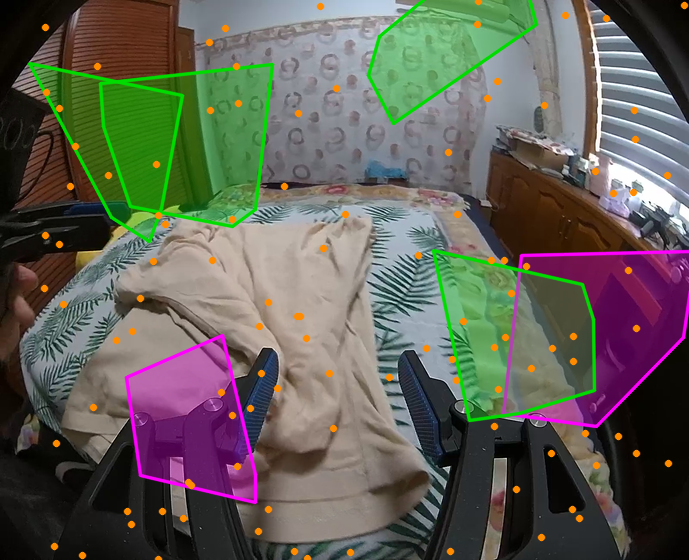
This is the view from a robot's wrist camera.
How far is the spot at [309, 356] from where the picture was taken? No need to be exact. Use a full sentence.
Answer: In this image, the depth of the spot at [309, 356] is roughly 7 inches.
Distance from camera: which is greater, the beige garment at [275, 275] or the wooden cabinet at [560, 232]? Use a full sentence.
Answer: Of the beige garment at [275, 275] and the wooden cabinet at [560, 232], the one farther from the camera is the wooden cabinet.
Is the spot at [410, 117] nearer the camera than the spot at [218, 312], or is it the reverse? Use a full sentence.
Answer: The nearer to the camera, of the spot at [410, 117] and the spot at [218, 312], is the spot at [218, 312].
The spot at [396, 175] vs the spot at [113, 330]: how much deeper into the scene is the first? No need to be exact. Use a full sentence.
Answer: The depth of the spot at [396, 175] minus the depth of the spot at [113, 330] comes out to 65 inches.
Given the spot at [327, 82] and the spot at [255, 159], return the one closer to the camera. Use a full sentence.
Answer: Comparing the spot at [327, 82] and the spot at [255, 159], the smaller distance from the camera belongs to the spot at [327, 82].
